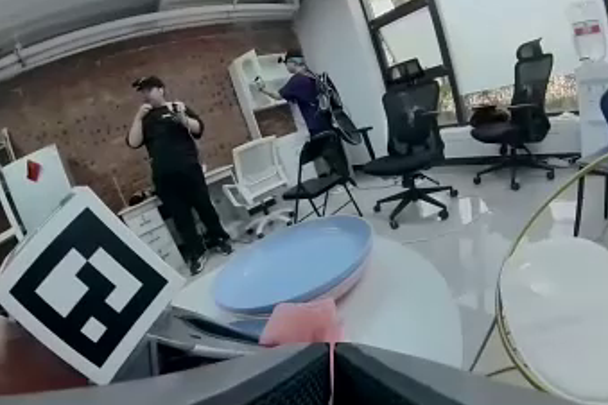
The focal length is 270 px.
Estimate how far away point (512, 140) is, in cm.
180.2
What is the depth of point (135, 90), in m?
2.376
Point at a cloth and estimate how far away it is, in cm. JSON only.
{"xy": [298, 321], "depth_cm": 21.0}
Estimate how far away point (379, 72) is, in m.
3.149
